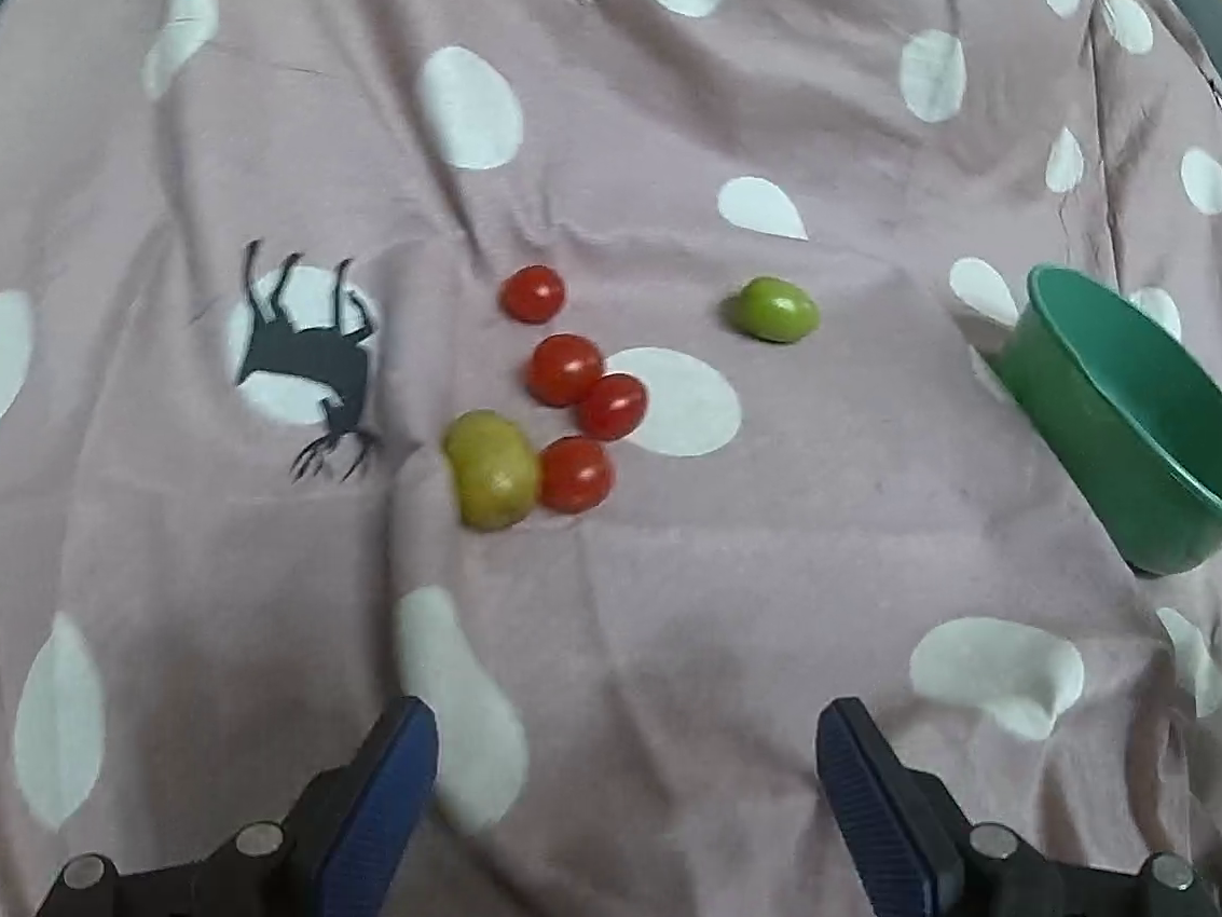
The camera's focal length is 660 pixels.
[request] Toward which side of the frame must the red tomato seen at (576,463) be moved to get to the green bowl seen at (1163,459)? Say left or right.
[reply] right
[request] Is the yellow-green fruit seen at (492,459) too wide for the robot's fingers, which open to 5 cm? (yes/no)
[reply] No
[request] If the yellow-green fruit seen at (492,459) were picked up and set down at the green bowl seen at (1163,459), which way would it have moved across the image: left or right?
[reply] right
